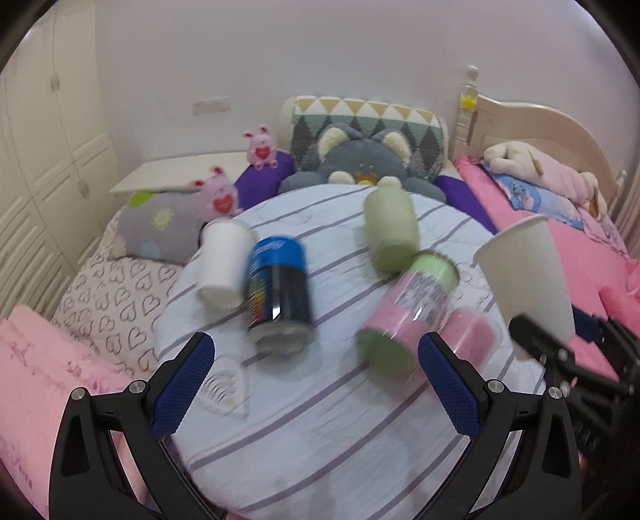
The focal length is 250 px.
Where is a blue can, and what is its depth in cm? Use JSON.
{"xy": [279, 317], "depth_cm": 20.2}
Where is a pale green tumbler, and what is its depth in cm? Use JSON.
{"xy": [392, 232], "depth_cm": 28.6}
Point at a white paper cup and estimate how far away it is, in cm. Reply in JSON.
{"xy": [227, 241], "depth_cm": 26.1}
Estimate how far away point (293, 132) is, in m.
0.942
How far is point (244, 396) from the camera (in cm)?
20.0
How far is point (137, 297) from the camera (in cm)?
77.6
